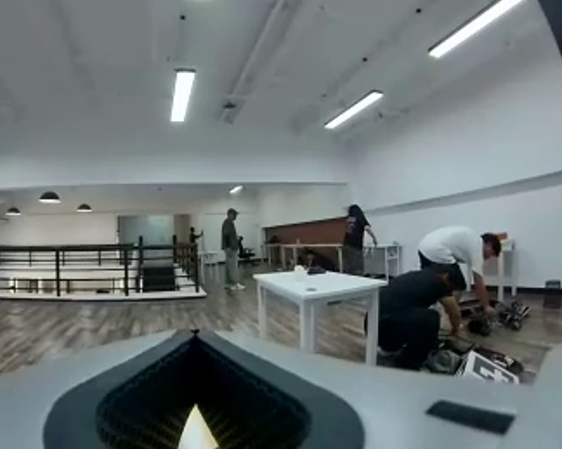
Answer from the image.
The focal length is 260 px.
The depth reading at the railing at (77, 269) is 3.71 meters.
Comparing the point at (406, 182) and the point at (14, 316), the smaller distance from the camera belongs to the point at (14, 316).
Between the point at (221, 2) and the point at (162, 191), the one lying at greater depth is the point at (162, 191).
